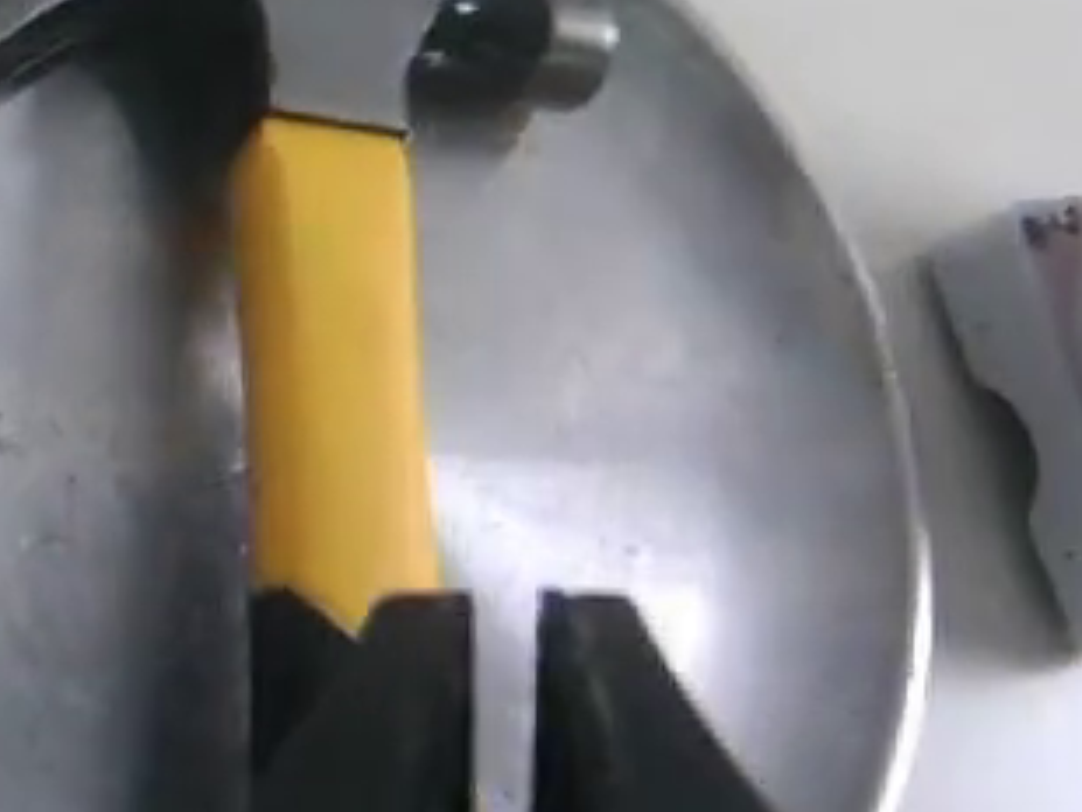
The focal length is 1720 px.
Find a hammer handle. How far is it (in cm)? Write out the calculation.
Pixel: (323, 194)
Edge pixels: (245, 378), (417, 368)
Size in pixels = √((417 - 245)² + (378 - 368)²) = 172 px
Real size ≈ 2.3 cm
Depth = focal length × real size / size in pixels = 1720 × 2.3 / 172 = 23.0 cm
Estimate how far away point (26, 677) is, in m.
0.22
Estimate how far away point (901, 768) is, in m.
0.09
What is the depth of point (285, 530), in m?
0.22
